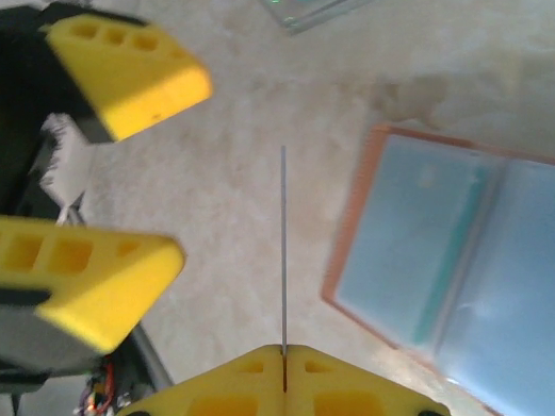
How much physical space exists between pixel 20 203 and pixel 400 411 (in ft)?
0.530

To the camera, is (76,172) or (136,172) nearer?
(136,172)

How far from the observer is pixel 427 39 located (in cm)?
21.8

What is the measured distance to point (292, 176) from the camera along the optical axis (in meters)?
0.285

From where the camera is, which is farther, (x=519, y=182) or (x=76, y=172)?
(x=76, y=172)

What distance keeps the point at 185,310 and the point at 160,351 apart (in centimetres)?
5.8

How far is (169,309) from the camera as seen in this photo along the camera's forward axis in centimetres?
38.6

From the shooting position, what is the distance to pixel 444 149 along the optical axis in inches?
7.65

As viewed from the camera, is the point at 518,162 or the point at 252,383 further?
the point at 518,162

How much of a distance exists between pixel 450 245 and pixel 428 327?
38 mm

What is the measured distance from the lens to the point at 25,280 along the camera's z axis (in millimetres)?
107

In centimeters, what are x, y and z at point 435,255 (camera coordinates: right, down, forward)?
(7.1, 2.2, 18.8)

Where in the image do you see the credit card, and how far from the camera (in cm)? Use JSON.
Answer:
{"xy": [282, 238], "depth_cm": 26.8}

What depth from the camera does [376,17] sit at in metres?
0.248

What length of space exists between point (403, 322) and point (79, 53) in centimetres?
18.2

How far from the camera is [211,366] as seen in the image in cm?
32.3

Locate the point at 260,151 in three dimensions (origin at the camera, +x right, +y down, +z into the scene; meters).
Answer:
(-0.013, -0.043, 0.317)

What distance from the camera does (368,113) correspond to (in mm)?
242
